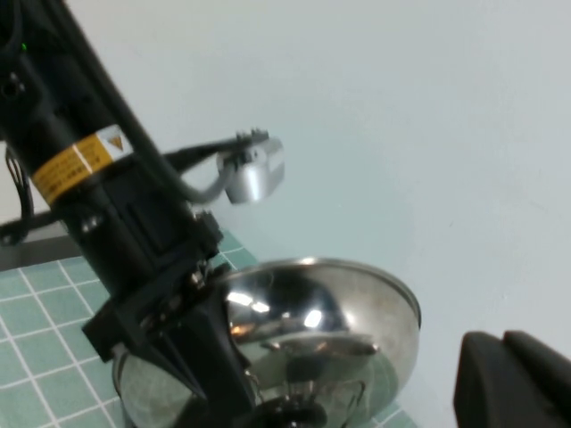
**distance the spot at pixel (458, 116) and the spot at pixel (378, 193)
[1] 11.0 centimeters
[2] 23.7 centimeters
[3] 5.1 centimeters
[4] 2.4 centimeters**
[1]

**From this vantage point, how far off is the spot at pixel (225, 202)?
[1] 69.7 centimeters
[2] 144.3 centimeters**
[1]

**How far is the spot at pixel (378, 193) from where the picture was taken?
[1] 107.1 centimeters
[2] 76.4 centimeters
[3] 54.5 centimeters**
[3]

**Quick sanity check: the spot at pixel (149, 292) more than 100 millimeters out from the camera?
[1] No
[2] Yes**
[2]

